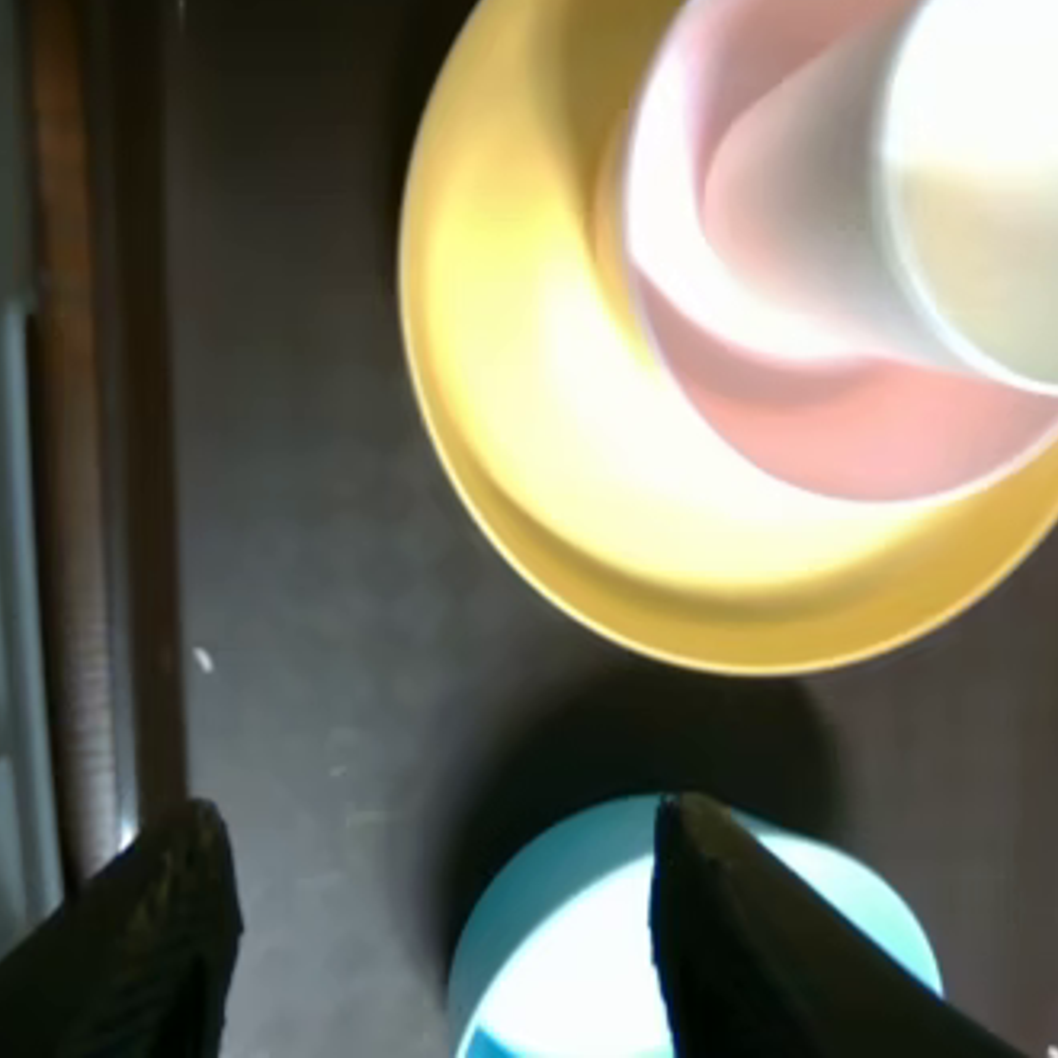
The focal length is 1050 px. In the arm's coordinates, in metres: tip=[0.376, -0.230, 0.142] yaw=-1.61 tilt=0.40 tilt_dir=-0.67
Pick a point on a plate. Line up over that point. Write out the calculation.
Plate: at (738, 575)
Spot straight below the gripper: (272, 545)
Offset right in the image ≈ 0.113 m
Offset up in the image ≈ -0.011 m
Image right, in the arm's axes = (cos(yaw), sin(yaw)) = (cos(-1.61), sin(-1.61)) = (-0.039, -0.999)
Image up, in the arm's axes = (-sin(yaw), cos(yaw)) = (0.999, -0.039)
Move = offset right × image right + offset up × image up = 0.113 × (-0.039, -0.999) + (-0.011) × (0.999, -0.039) = (-0.015, -0.112) m
Goal = tip + move = (0.376, -0.230) + (-0.015, -0.112) = (0.361, -0.342) m
Distance to move = √((-0.015)² + (-0.112)²) = 0.113 m
Lined up before moving (within 0.02 m)? 0.113 ≥ 0.02, so no
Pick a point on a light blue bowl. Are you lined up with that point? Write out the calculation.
Light blue bowl: at (520, 957)
Spot straight below the gripper: (272, 545)
Offset right in the image ≈ 0.047 m
Offset up in the image ≈ -0.084 m
Image right, in the arm's axes = (cos(yaw), sin(yaw)) = (cos(-1.61), sin(-1.61)) = (-0.039, -0.999)
Image up, in the arm's axes = (-sin(yaw), cos(yaw)) = (0.999, -0.039)
Move = offset right × image right + offset up × image up = 0.047 × (-0.039, -0.999) + (-0.084) × (0.999, -0.039) = (-0.086, -0.044) m
Goal = tip + move = (0.376, -0.230) + (-0.086, -0.044) = (0.290, -0.274) m
Distance to move = √((-0.086)² + (-0.044)²) = 0.097 m
Lined up (within 0.02 m)? 0.097 ≥ 0.02, so no
